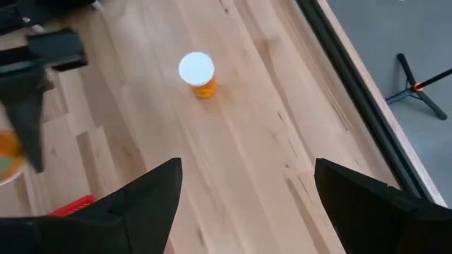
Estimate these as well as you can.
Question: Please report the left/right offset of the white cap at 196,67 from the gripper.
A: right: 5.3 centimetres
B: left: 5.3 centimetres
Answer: B

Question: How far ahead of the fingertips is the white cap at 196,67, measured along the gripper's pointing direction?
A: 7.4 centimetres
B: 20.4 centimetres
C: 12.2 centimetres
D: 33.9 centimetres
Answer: B

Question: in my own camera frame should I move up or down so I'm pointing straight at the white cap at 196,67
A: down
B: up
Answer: B

